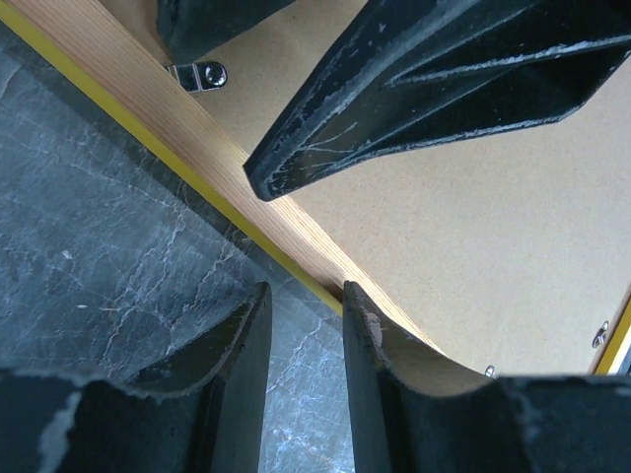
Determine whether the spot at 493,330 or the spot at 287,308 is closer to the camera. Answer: the spot at 287,308
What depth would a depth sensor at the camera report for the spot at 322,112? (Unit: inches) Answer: 3.1 inches
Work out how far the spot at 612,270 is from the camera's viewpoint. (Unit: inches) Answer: 11.5 inches
